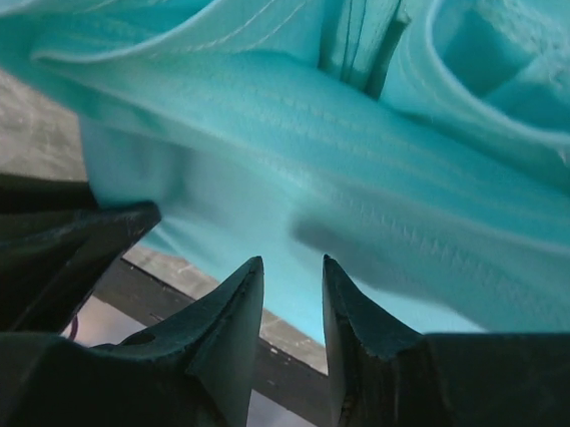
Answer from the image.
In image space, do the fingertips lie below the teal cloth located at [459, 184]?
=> yes
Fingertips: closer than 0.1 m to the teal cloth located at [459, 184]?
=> yes
